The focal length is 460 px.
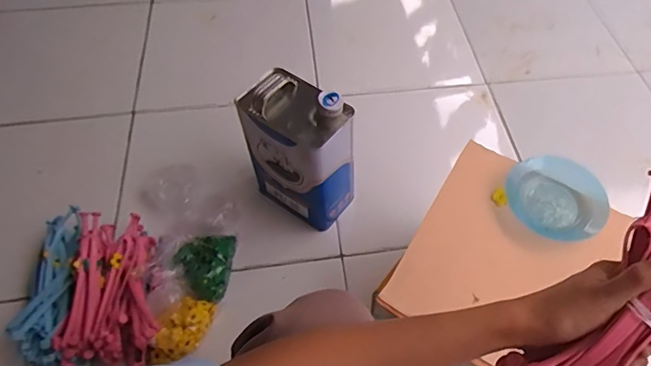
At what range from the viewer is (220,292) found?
76.2cm

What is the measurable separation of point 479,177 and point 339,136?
21.5cm

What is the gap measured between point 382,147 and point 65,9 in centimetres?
83.3

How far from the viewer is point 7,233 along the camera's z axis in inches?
38.92

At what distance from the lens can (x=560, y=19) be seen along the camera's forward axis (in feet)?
3.546

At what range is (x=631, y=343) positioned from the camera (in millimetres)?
277

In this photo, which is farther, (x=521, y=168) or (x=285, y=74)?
(x=285, y=74)

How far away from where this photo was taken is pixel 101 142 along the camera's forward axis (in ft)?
3.255

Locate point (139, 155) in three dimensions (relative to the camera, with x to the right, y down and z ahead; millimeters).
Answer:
(-367, -55, 972)

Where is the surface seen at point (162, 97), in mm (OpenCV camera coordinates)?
(-376, -200, 1133)

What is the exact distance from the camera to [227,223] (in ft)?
2.692

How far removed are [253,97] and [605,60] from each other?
33.65 inches

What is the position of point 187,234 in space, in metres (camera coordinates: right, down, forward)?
(-0.224, 0.086, 0.796)

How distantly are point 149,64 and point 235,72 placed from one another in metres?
0.193

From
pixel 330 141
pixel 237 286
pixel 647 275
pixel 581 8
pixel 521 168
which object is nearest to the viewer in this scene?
pixel 647 275

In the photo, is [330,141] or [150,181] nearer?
[330,141]

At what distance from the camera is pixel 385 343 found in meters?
0.314

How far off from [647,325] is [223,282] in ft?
2.027

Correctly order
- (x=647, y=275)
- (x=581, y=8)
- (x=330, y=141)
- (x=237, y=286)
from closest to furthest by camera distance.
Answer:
(x=647, y=275) → (x=330, y=141) → (x=237, y=286) → (x=581, y=8)

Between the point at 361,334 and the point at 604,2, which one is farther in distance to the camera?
the point at 604,2

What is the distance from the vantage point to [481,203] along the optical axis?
0.581 meters

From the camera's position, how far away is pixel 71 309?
69.1 centimetres

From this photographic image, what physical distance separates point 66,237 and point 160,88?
469 mm
